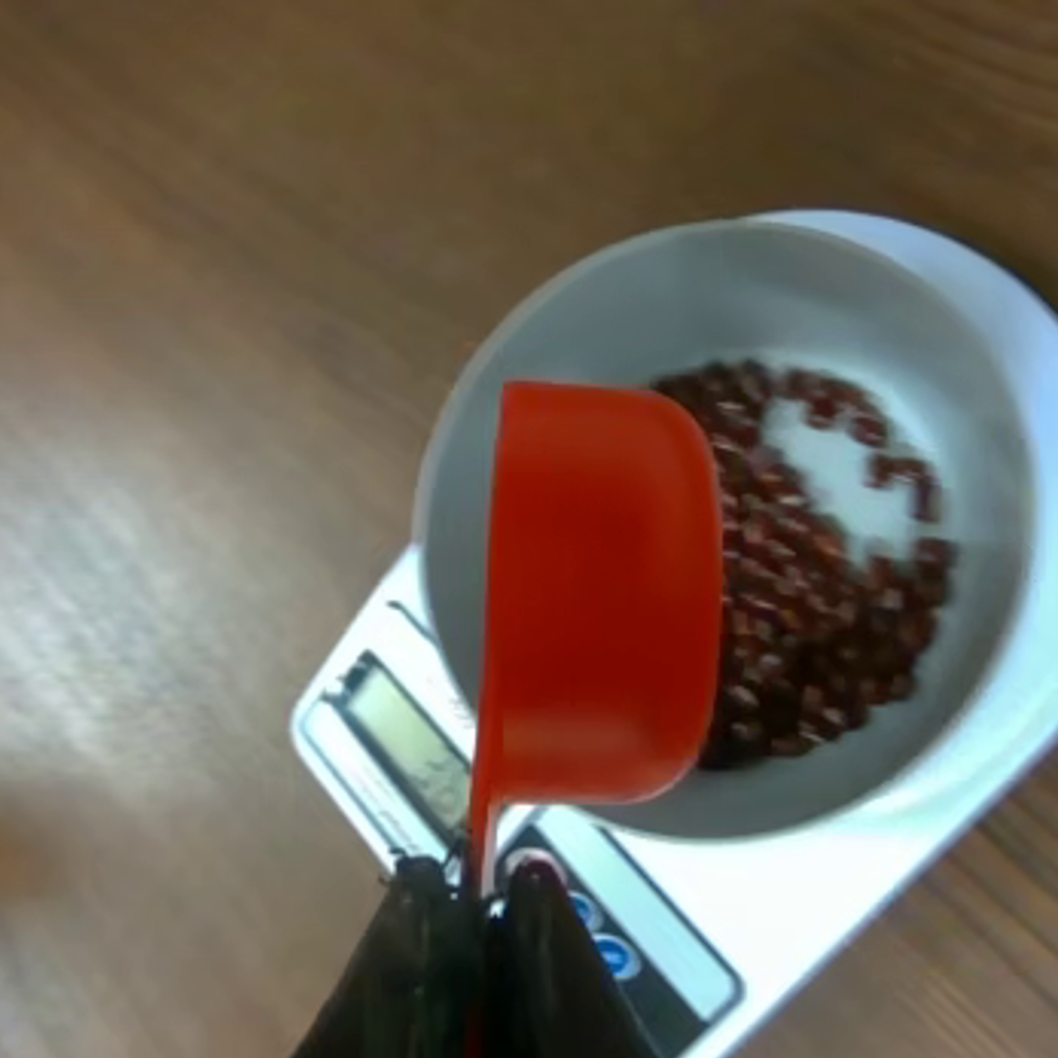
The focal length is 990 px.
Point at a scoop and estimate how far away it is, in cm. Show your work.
Position in the image: (602, 623)
Edge pixels: (484, 637), (719, 653)
Size in the image = sqrt((719 - 484)**2 + (653 - 637)**2) = 236 px
Physical size ~ 2.4 cm
Distance from the camera = focal length * physical size / size in the image = 990 * 2.4 / 236 = 10.1 cm
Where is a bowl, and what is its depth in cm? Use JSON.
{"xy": [724, 291], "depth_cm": 21.3}
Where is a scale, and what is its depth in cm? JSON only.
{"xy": [718, 916], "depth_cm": 23.9}
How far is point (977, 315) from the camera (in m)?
0.214
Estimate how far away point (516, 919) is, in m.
0.079
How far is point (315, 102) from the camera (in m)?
0.362
